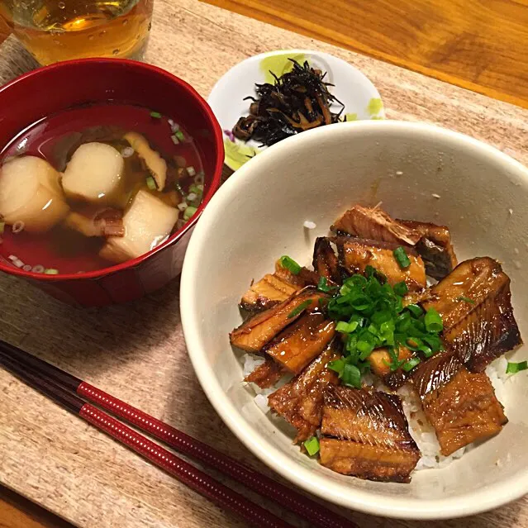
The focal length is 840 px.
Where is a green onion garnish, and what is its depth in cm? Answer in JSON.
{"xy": [379, 325], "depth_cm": 35.9}
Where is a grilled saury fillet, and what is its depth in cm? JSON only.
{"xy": [476, 312], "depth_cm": 36.5}
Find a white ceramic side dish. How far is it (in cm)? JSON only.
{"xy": [278, 64], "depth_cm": 49.2}
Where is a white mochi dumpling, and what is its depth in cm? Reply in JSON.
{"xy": [140, 228], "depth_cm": 39.5}
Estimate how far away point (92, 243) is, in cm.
39.9
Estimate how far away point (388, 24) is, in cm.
53.1
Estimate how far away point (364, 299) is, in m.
0.36
